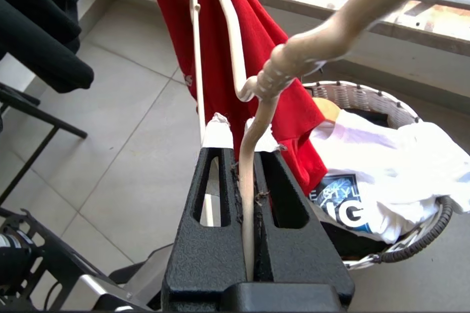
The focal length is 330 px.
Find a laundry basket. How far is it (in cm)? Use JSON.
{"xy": [353, 95], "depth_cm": 65.4}
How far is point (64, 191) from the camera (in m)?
1.251
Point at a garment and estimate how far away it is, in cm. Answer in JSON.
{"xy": [399, 167], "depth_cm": 53.5}
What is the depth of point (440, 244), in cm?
77.6
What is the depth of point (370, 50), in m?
0.868
